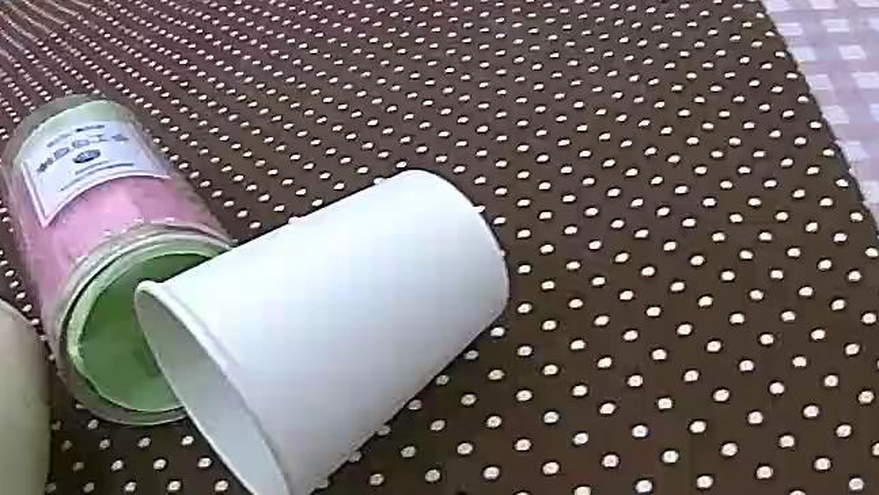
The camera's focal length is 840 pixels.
If someone blew on the white paper cup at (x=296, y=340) from the side facing away from the middle of the photo, which way would it drift in the image, right or left? Answer: right
Going by the picture, should the white paper cup be shifted right or left to make it less off-centre? Answer: right
